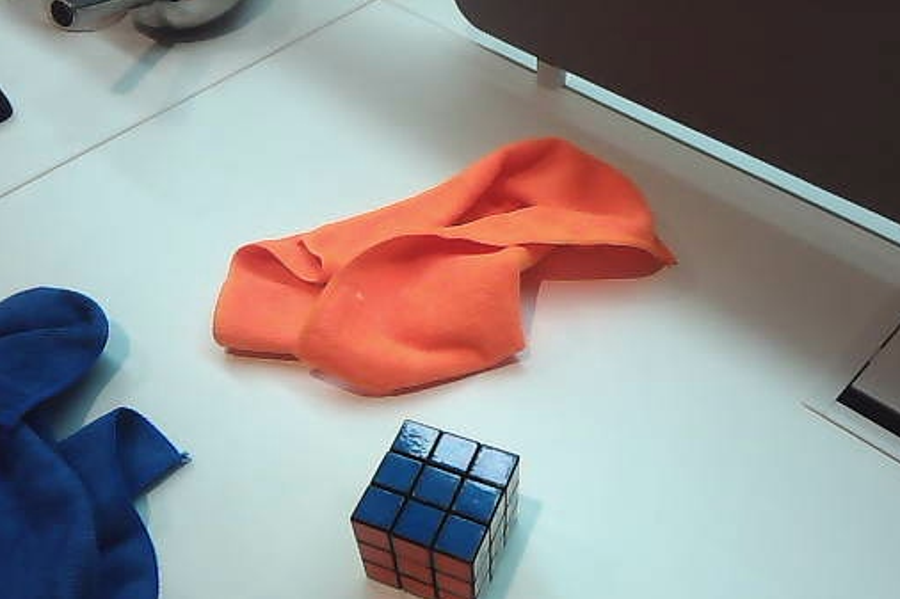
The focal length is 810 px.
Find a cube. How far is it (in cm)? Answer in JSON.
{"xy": [434, 516], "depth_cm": 34.5}
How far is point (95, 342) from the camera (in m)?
0.46
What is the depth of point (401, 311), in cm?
46.4
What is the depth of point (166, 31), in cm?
71.1
